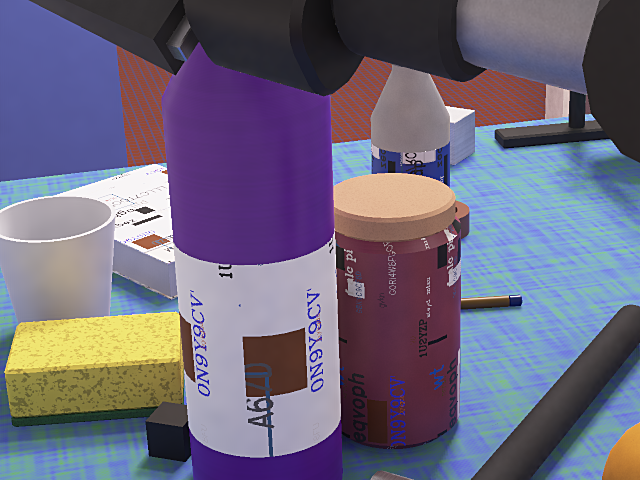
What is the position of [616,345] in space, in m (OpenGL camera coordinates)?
(0.194, -0.069, -0.871)

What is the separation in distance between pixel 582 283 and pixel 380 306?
0.985 feet

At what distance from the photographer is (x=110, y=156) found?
3324 mm

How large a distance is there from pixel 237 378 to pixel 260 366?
1.5cm

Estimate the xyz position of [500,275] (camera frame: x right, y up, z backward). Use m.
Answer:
(0.140, -0.028, -1.033)

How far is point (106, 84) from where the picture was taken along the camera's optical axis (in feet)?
10.676

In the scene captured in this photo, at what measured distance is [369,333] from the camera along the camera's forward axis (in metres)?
0.772

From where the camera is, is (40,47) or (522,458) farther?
(40,47)

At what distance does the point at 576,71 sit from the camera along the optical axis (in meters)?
0.406

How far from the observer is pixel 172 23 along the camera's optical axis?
1.510 ft

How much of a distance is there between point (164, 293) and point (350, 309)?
0.928 feet

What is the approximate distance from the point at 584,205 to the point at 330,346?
49.4 centimetres

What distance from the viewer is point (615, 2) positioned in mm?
371

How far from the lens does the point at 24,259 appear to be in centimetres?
90.4

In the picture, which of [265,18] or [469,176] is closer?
[265,18]

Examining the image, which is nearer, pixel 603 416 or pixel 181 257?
pixel 181 257

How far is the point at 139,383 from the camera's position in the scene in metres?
0.841
